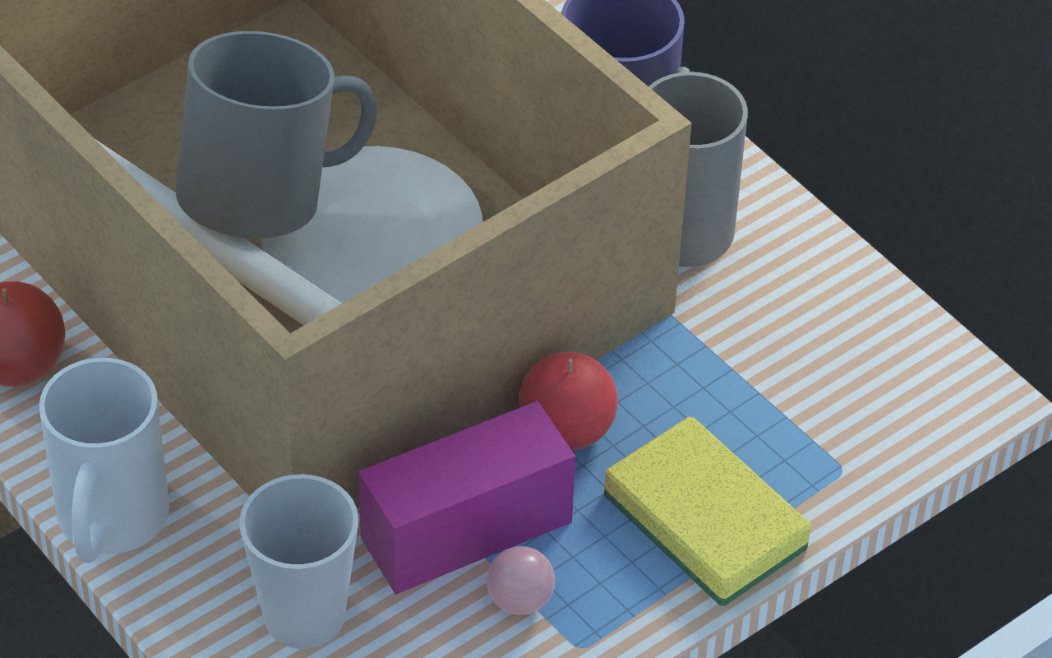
Could you work out the distance between the block located at <466, 497> and the plate located at <376, 220>, in feet?
Answer: 0.9 feet.
Range to the plate located at <376, 220>, in feet?
Answer: 6.3 feet.
Tell me the distance from the camera to the spot at <1006, 177>. [feet]
Answer: 7.2 feet.
Now find how far the mug located at <110, 475> is from the spot at <323, 454>. [feet]
Answer: 0.4 feet.
What's the camera's distance to the block located at <466, 497>, in feet?
Answer: 5.5 feet.
For this image, determine the depth of the mug located at <110, 475>. [feet]
Answer: 5.5 feet.
Who is nearer to the camera, the spot at <421, 479> or the spot at <448, 122>?
Answer: The spot at <421, 479>.
